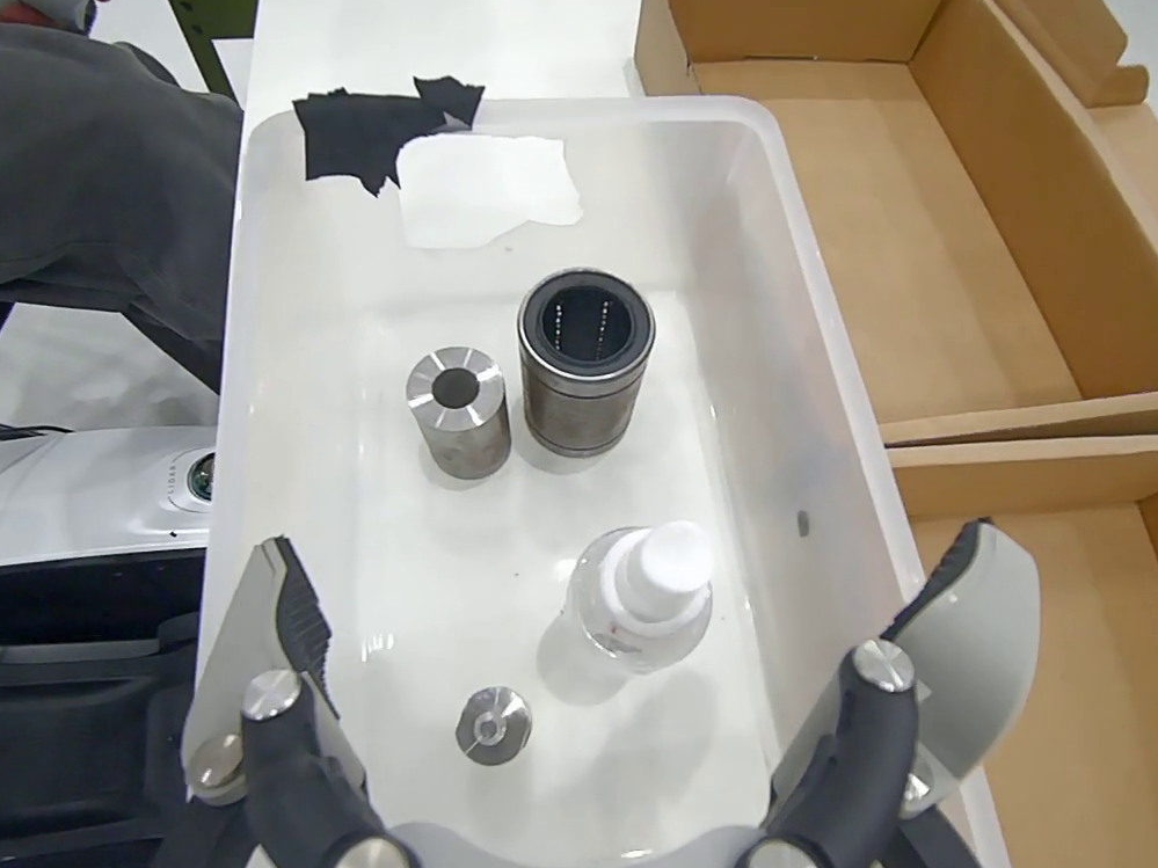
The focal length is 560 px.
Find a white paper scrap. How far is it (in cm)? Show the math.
Pixel: (490, 194)
Edge pixels: (400, 197), (571, 179)
Size in pixels = √((571 − 400)² + (197 − 179)²) = 172 px
True size ≈ 7.1 cm
Depth = focal length × true size / size in pixels = 560 × 7.1 / 172 = 23.1 cm
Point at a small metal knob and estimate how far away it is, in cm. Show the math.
Pixel: (495, 722)
Edge pixels: (478, 764), (510, 688)
Size in pixels = √((510 − 478)² + (764 − 688)²) = 82 px
True size ≈ 2.6 cm
Depth = focal length × true size / size in pixels = 560 × 2.6 / 82 = 17.8 cm
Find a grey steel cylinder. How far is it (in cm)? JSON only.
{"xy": [458, 407], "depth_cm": 21.3}
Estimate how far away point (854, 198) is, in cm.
33.2
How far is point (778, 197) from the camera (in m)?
0.203
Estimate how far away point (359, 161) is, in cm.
20.9
